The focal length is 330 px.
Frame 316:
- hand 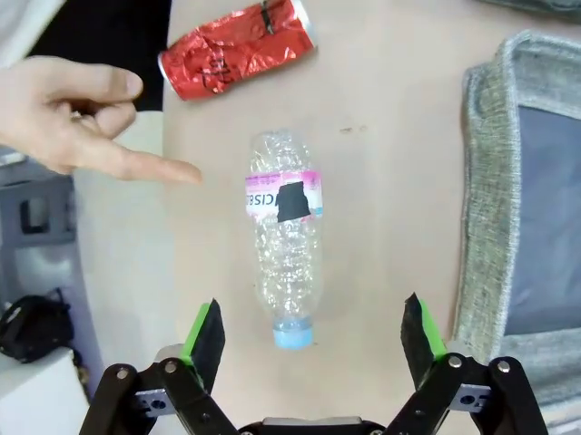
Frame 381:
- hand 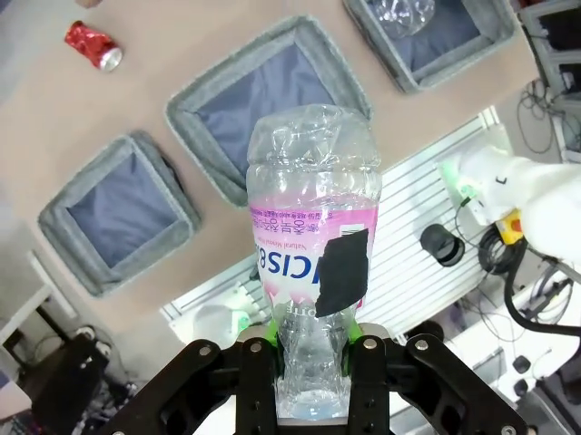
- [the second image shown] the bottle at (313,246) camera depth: 10 cm.
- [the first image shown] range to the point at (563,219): 23 cm.
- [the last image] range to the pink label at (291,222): 10 cm.
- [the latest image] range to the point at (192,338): 85 cm.
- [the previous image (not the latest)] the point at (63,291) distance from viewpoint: 151 cm.
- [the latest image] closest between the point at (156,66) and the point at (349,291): The point at (349,291).
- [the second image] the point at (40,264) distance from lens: 151 cm.
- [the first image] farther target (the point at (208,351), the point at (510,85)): The point at (510,85).
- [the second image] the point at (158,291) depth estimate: 66 cm.
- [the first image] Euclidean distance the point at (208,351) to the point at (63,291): 191 cm.
